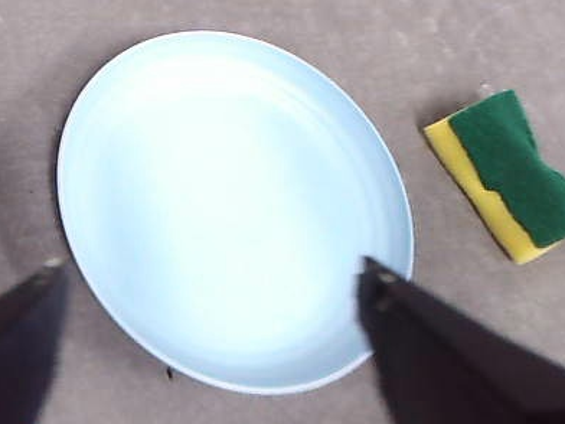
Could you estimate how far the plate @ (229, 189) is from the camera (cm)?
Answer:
about 36.6 centimetres
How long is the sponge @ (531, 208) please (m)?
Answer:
about 0.100 metres
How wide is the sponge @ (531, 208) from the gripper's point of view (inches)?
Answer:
about 2.0 inches
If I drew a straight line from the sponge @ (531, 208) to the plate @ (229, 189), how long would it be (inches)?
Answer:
about 7.8 inches
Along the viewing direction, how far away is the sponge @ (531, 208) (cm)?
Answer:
about 41.4 centimetres
